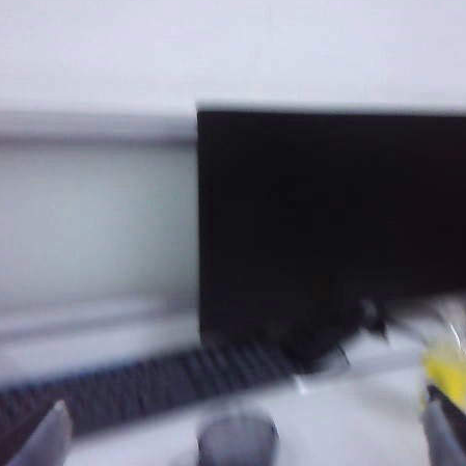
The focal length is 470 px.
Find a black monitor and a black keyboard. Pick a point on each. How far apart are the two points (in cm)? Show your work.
Black monitor: pixel (331, 211), depth ≈ 66.9 cm
Black keyboard: pixel (124, 393), depth ≈ 62.0 cm
Difference in the image plane ≈ 36.6 cm
Depth difference = 66.9 − 62.0 = 4.9 cm
Total distance = √(difference in the image plane² + depth difference²) = √(36.6² + 4.9²) = 36.9 cm
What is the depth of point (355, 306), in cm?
73.9
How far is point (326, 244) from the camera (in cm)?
68.3
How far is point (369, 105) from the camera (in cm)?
79.3
